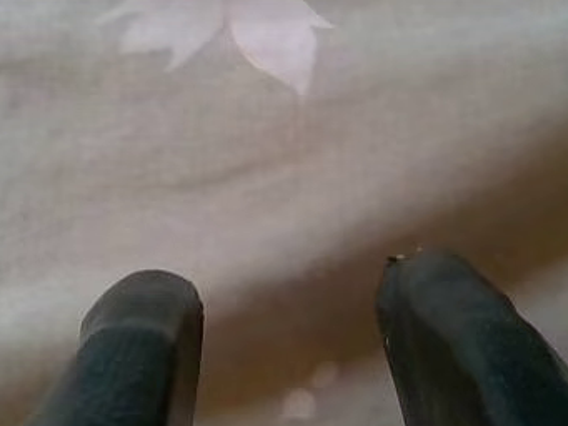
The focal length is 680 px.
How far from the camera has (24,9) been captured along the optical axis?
155 millimetres

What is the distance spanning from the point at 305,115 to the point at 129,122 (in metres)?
0.039

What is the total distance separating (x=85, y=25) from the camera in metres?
0.156

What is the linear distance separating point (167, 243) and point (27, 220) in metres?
0.031

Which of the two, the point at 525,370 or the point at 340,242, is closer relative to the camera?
the point at 525,370

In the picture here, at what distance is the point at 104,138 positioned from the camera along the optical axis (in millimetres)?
149

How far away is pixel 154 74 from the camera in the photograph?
0.154 m

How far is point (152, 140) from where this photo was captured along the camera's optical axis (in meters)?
0.149

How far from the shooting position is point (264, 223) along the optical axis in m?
0.141

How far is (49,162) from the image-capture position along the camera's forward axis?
0.148 meters

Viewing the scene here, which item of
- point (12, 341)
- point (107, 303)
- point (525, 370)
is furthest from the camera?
point (12, 341)

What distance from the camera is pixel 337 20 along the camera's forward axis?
157 mm

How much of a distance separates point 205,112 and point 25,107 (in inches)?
1.57

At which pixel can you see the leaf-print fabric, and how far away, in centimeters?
(242, 22), 15.8 centimeters

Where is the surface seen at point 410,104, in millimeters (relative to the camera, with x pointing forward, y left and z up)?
(147, -27, 23)

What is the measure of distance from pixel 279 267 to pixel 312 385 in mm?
26

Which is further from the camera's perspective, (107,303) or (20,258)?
(20,258)

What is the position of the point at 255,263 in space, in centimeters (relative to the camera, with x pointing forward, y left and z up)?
(13.8, 0.6, -1.1)
